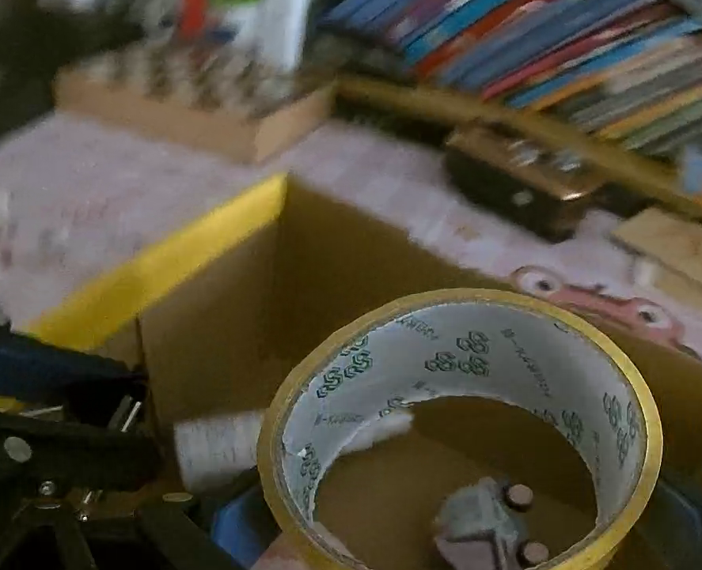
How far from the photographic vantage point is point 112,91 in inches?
21.95

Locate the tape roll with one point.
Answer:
(460, 447)

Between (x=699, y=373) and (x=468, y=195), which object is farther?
(x=468, y=195)

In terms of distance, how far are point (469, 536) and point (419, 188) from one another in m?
0.37

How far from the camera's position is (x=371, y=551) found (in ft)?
0.83

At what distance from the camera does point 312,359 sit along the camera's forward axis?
12.9cm

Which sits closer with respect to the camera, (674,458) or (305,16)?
(674,458)

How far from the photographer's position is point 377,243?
266 millimetres

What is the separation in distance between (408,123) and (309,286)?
37.9 cm

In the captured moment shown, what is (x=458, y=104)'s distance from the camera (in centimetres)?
61.8

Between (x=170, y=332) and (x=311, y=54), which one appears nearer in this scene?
(x=170, y=332)

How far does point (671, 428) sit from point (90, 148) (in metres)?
0.55

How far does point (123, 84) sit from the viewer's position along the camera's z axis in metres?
0.56

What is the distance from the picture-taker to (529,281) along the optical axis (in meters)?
0.44

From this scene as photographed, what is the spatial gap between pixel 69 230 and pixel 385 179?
0.931 ft

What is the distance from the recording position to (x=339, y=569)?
3.62 inches

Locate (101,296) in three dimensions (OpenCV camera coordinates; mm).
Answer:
(-93, 3, 207)

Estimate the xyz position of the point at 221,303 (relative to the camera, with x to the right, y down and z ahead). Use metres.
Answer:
(-0.062, 0.008, 0.279)
